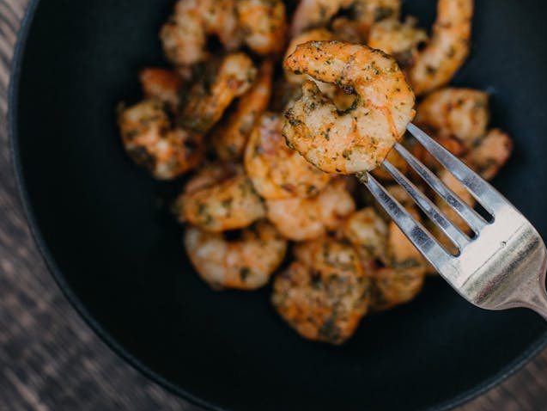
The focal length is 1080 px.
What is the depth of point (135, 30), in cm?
33.5
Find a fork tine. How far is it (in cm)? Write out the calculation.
Position in the image: (461, 172)
Opposite edges: (408, 125), (501, 208)
Size in pixels = √((501 - 408)² + (208 - 125)²) = 125 px
Actual size ≈ 3.3 cm
Distance = focal length · actual size / size in pixels = 1080 · 3.3 / 125 = 28.5 cm
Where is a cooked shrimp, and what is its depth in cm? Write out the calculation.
Position in the image: (362, 117)
Opposite edges: (343, 172), (350, 45)
Size in pixels = √((350 - 343)² + (172 - 45)²) = 127 px
Actual size ≈ 3.2 cm
Distance = focal length · actual size / size in pixels = 1080 · 3.2 / 127 = 27.2 cm
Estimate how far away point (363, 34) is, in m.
0.331
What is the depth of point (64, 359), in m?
0.346
